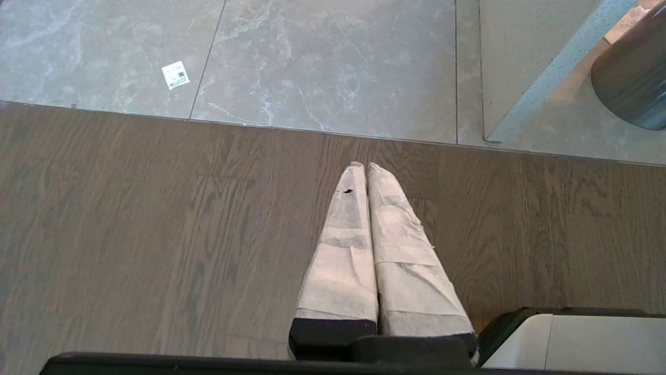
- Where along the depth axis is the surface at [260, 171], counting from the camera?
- Roughly 30 in
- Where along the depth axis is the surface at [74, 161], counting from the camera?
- Roughly 30 in
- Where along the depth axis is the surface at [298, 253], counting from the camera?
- Roughly 27 in
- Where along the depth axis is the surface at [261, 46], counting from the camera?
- Roughly 34 in
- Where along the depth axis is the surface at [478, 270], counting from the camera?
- Roughly 27 in
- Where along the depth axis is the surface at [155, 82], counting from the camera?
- Roughly 33 in
